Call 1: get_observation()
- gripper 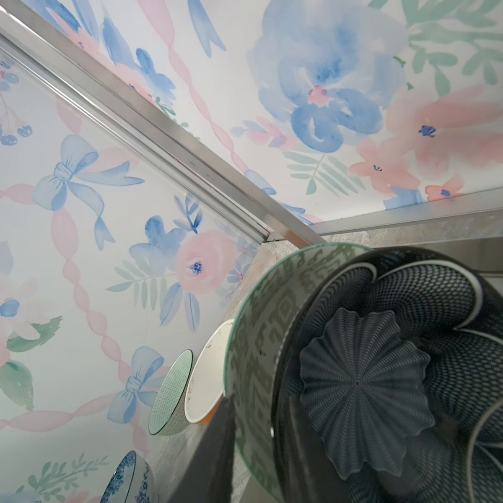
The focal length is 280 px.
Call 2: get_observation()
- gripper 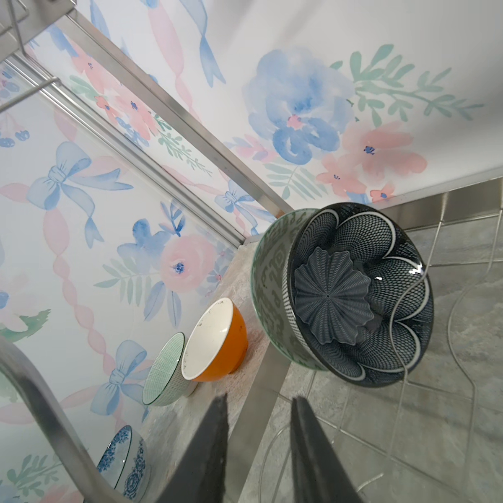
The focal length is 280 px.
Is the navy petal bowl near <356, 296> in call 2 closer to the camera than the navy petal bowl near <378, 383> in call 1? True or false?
false
